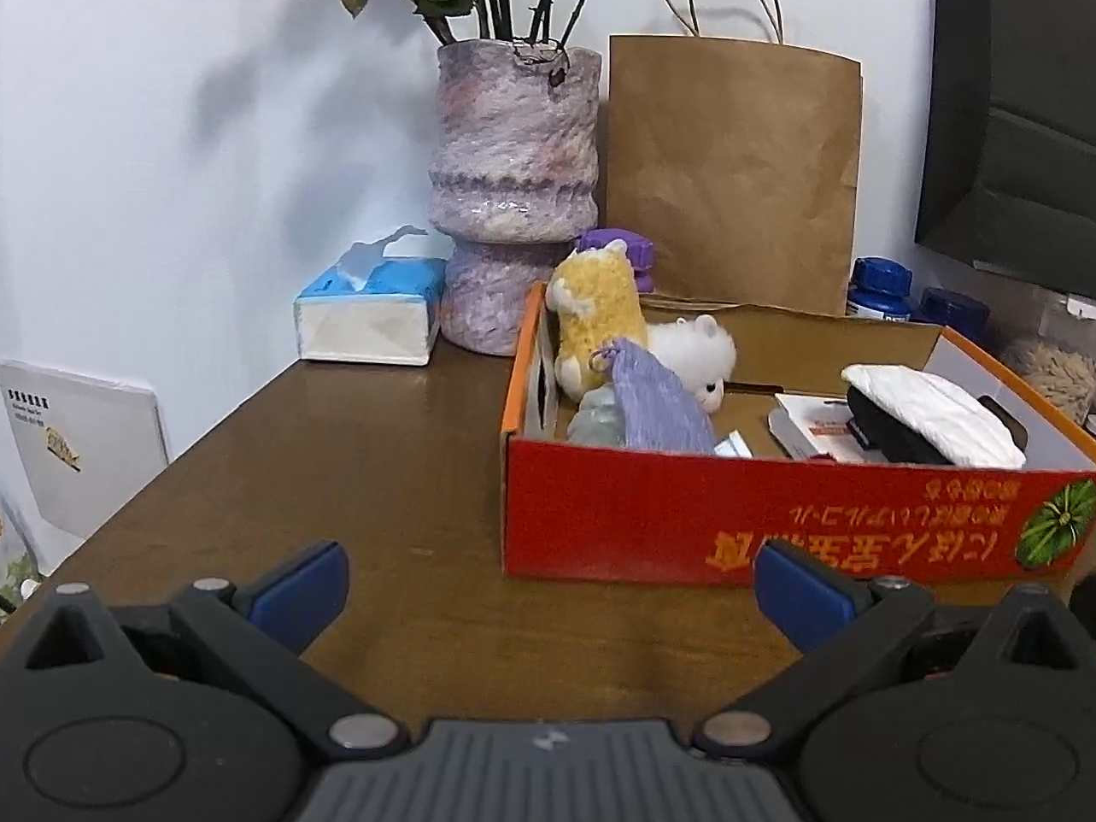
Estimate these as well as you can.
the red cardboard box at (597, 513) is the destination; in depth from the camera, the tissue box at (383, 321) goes closer
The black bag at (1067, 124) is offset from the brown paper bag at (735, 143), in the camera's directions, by 26.3 cm right, 2.2 cm up and 9.9 cm back.
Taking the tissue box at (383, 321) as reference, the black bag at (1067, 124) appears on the right side in the photo.
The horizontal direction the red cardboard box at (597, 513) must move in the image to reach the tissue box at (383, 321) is left.
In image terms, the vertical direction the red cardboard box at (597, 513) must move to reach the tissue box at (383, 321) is up.
